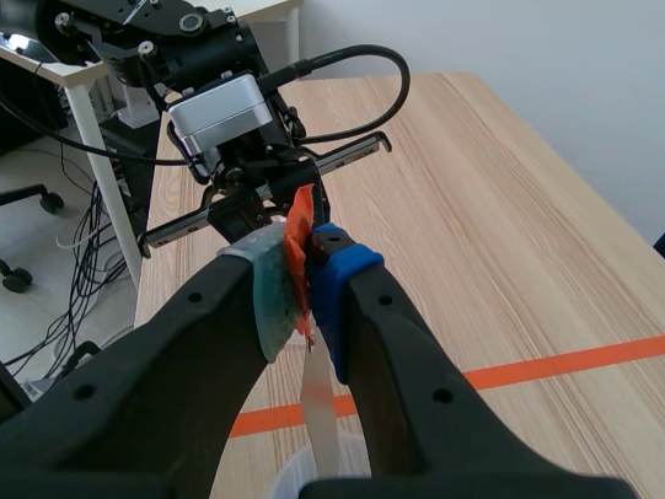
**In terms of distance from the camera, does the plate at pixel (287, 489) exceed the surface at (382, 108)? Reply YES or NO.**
NO

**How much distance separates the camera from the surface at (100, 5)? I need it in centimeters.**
28.4

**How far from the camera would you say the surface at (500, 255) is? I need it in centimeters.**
56.5

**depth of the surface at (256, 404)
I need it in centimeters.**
42.6

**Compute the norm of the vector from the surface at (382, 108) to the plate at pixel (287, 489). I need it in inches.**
26.1

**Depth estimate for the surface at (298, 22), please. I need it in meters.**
1.355

